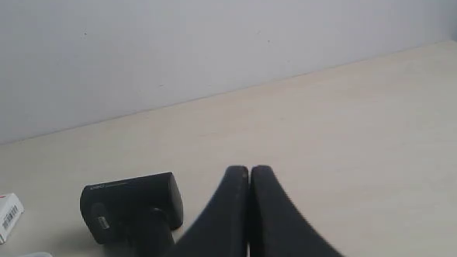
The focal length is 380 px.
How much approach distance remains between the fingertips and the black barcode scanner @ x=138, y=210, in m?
0.222 metres in the pointing direction.

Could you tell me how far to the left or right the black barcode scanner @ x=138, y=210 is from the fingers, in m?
Best guess: 0.109 metres left.

